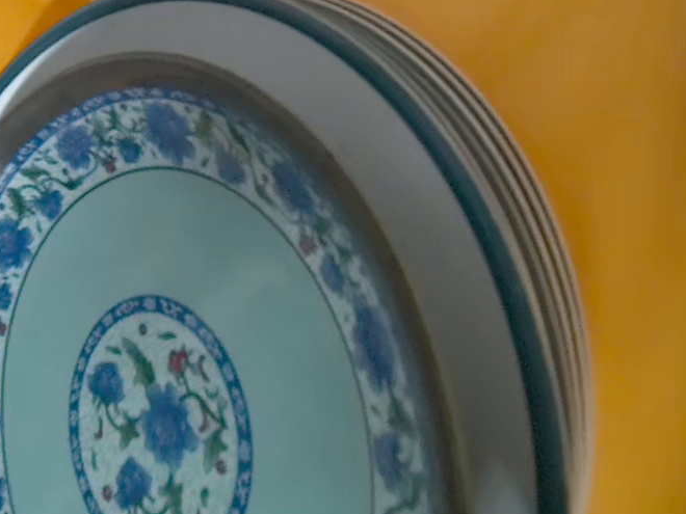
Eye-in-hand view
[request] How far is pixel (673, 413) from where the picture was taken (cm)? Digits only.
[reply] 15.7
[request] Is it pixel (506, 407) or pixel (161, 85) that's closer to the camera?
[reply] pixel (506, 407)
[request] the depth at the round teal plate at (183, 400) (cm)? Digits only.
[reply] 14.4
[request] Tell me the distance from the viewpoint to pixel (232, 134). Use cm. Digits only.
[reply] 13.0
[request] I'm wondering how far pixel (232, 134) is from pixel (506, 407). Use cm. Digits only.
[reply] 6.4
[request] the depth at pixel (159, 374) (cm)? Digits only.
[reply] 14.7
[request] How far is pixel (155, 455) from me, looking through this camera (cm)? Digits only.
[reply] 14.8
